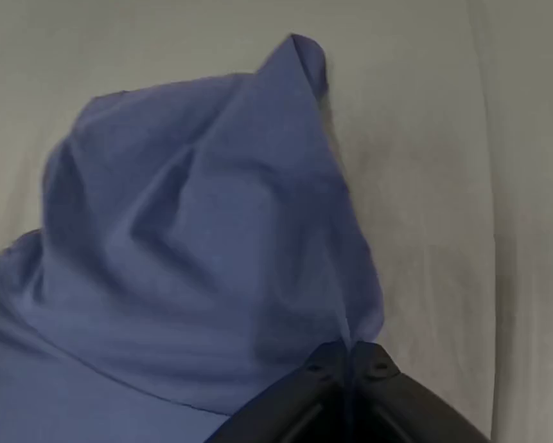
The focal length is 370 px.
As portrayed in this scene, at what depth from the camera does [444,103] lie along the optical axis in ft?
0.515

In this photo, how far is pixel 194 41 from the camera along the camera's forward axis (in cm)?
21.5

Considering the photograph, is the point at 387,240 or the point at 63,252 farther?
the point at 63,252

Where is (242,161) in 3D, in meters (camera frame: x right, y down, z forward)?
(-0.016, -0.027, 0.164)

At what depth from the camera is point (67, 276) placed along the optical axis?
172 millimetres

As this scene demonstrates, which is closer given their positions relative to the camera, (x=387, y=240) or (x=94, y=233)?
(x=387, y=240)

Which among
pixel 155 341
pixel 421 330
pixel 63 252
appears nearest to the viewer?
pixel 421 330

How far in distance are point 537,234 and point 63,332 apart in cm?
22.9

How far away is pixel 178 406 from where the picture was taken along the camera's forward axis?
147 mm

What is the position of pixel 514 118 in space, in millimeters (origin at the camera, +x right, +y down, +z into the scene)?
(113, -49, 144)

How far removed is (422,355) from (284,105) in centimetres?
12.5

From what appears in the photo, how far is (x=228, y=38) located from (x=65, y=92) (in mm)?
129

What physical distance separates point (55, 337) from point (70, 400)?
0.033 metres

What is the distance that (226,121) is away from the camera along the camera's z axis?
173 millimetres

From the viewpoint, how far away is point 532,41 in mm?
157

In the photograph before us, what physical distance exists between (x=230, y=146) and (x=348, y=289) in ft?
0.276

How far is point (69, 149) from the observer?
197 mm

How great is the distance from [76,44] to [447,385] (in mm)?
339

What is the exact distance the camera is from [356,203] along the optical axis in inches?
5.89

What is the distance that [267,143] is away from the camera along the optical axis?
0.534ft

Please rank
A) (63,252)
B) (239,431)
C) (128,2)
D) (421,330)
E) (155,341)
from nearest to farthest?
1. (239,431)
2. (421,330)
3. (155,341)
4. (63,252)
5. (128,2)

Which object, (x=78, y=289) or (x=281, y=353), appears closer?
(x=281, y=353)

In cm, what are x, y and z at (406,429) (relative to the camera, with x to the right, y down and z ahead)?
(2.5, 4.4, 6.5)
